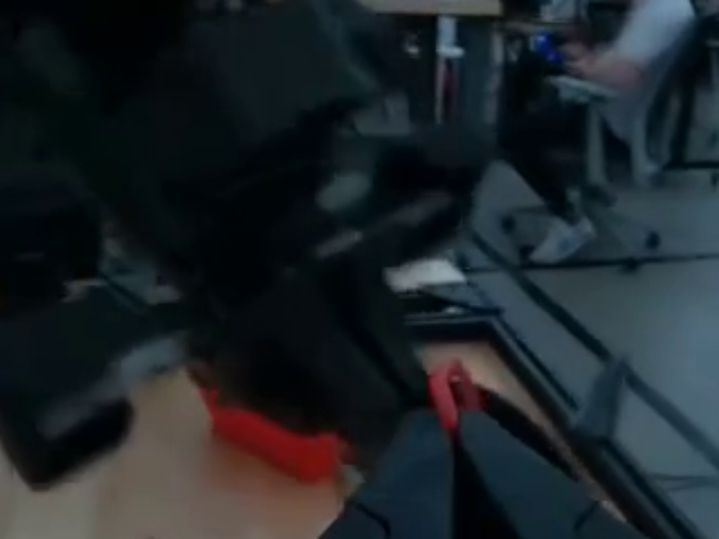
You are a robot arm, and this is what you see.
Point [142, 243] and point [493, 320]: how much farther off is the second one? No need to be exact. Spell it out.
Thirty-eight centimetres.
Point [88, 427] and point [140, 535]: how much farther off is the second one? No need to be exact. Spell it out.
Nineteen centimetres.
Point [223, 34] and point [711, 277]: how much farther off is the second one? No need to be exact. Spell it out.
Two hundred sixty-eight centimetres.
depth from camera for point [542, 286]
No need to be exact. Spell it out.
Two hundred seventy-eight centimetres.
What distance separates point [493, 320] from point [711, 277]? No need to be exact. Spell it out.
Two hundred sixty centimetres.
